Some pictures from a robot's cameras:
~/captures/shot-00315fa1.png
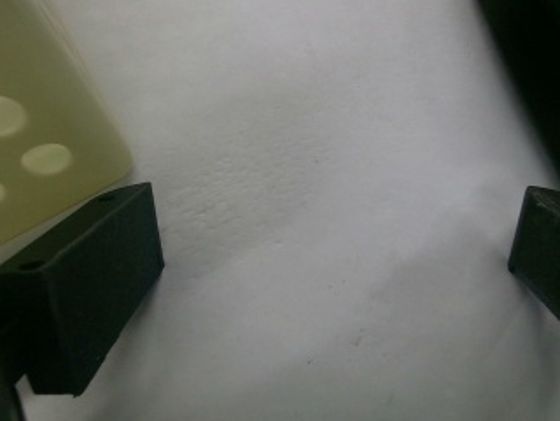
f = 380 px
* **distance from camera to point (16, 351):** 6.2 cm
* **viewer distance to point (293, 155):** 11.1 cm
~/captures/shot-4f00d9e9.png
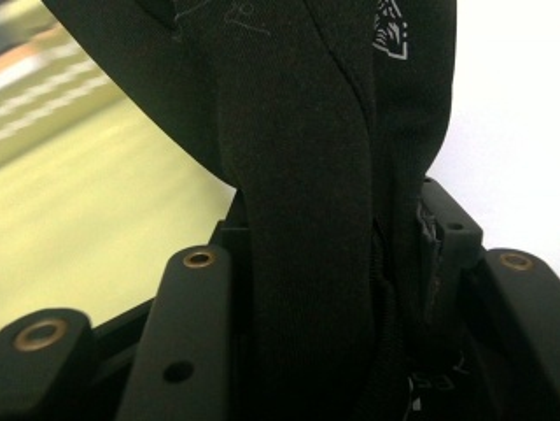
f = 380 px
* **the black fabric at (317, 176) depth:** 7.6 cm
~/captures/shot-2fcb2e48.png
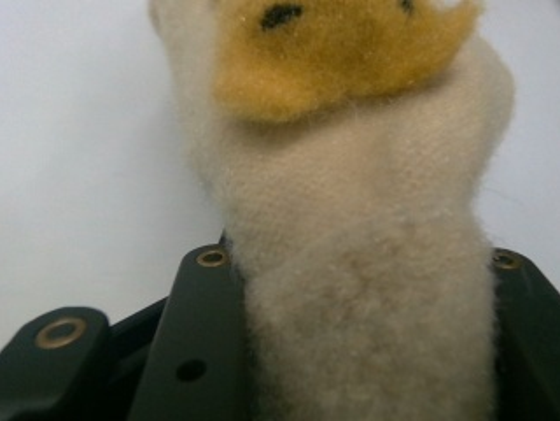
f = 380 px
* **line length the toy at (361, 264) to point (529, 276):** 3.8 cm
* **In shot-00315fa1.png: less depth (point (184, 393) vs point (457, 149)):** Point (184, 393)
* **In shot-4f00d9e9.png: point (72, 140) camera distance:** 27.4 cm
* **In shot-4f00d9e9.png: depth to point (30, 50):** 29.5 cm
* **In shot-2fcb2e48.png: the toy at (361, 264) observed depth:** 6.5 cm
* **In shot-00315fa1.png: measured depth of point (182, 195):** 10.8 cm
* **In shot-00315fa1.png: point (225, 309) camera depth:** 9.4 cm
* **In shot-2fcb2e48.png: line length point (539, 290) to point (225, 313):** 6.0 cm
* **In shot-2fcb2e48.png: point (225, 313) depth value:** 6.9 cm
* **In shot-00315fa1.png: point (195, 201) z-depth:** 10.7 cm
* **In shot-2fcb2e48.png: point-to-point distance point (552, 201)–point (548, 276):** 3.8 cm
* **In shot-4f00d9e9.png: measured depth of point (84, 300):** 24.1 cm
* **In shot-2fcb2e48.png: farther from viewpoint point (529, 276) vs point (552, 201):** Point (552, 201)
